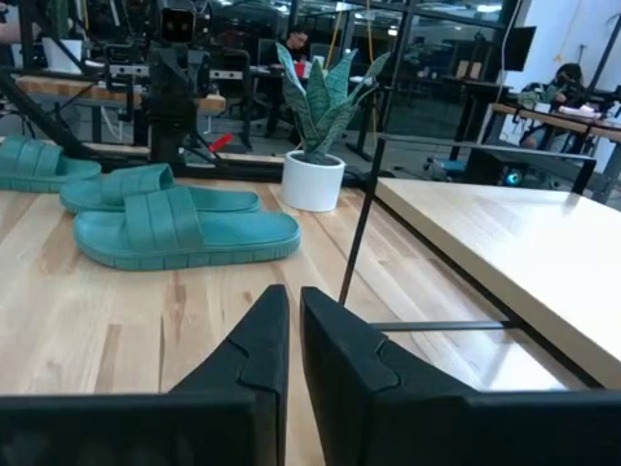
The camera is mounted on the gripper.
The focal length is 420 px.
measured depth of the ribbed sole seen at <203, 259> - 46.1cm.
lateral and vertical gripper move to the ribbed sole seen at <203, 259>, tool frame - Left by 7.5cm, then down by 13.7cm.
